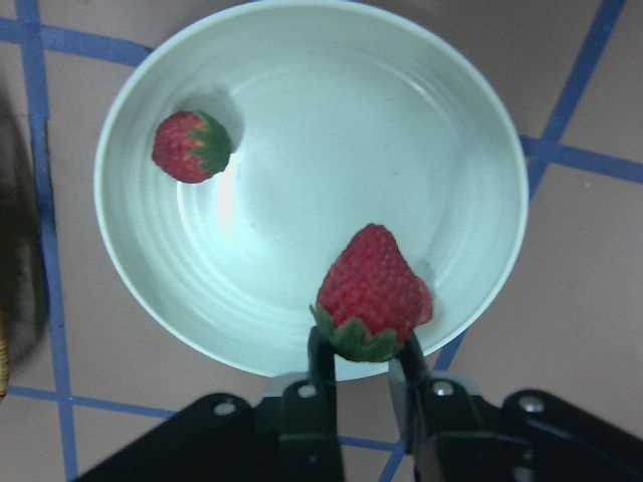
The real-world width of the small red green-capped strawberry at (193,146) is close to 1.3 inches.
